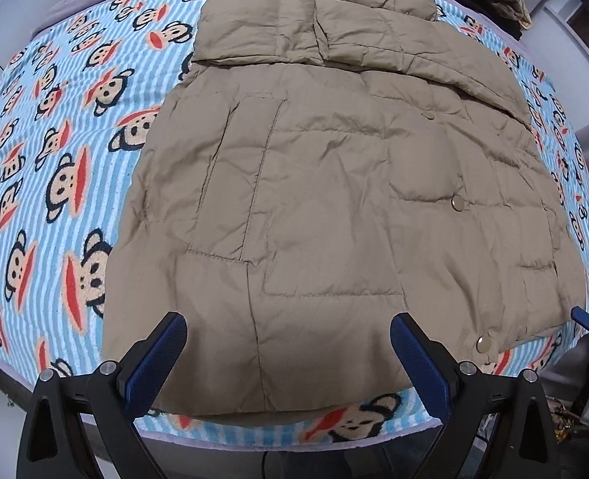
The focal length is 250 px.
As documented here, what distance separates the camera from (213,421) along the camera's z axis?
0.120 m

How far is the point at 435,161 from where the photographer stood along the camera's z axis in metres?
0.189

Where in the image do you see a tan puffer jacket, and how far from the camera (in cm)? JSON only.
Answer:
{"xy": [326, 192], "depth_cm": 17.8}

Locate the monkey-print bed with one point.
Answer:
(52, 159)

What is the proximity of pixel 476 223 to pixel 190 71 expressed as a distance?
0.326 metres

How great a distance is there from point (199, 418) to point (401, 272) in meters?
0.164

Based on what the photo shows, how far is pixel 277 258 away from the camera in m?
0.159

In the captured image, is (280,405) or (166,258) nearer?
(280,405)

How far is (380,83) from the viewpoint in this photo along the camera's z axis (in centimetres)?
22.3

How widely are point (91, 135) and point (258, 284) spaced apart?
0.261 meters

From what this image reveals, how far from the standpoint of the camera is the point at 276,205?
173 mm

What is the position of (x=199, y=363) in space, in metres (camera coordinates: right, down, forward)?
(-0.054, 0.071, 0.126)

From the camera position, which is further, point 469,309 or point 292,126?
point 292,126

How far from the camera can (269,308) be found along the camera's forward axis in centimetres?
14.5

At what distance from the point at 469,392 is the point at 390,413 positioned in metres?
0.140

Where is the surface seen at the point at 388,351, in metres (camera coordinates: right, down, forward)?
(0.060, 0.070, 0.140)

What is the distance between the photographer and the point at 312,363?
0.438ft

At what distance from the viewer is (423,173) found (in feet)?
0.608

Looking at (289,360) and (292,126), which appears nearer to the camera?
(289,360)
